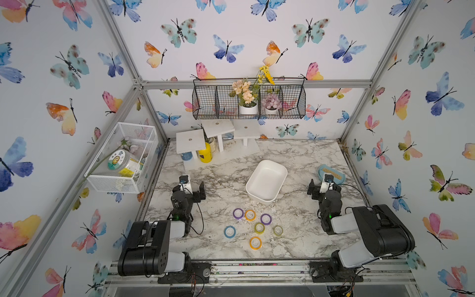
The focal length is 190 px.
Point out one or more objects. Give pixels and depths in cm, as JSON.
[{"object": "pale green tape roll", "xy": [278, 230], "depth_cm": 86.4}, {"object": "white storage box", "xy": [266, 183], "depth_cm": 102.2}, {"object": "round tin in box", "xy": [120, 159], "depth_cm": 64.2}, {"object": "white pot purple flowers", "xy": [272, 102], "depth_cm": 88.9}, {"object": "white pot peach flowers", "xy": [247, 92], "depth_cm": 82.0}, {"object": "blue cup", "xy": [187, 156], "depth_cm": 107.7}]
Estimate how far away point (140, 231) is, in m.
0.473
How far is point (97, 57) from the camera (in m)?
0.728
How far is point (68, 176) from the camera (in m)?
0.583
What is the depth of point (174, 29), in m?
0.787
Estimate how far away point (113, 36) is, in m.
0.772
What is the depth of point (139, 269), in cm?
42.0
